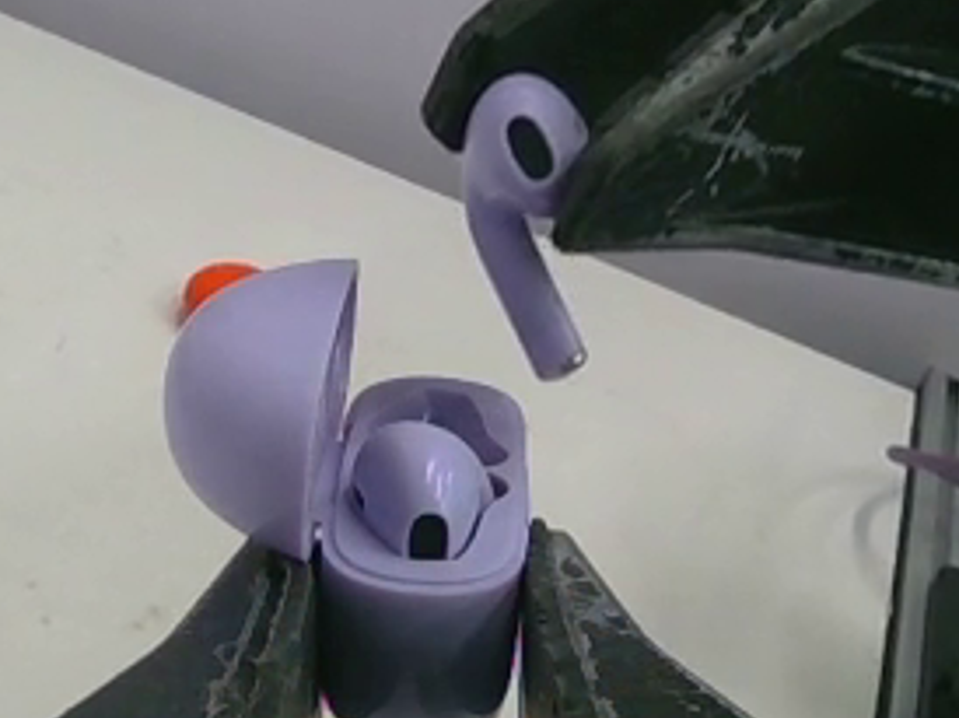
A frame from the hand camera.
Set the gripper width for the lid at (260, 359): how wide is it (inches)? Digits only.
0.7

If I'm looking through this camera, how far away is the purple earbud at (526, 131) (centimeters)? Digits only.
14.1

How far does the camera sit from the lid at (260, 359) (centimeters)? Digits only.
13.0

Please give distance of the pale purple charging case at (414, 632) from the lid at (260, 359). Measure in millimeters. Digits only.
29

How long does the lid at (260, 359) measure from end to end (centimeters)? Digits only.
2.6

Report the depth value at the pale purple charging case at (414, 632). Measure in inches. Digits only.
5.1

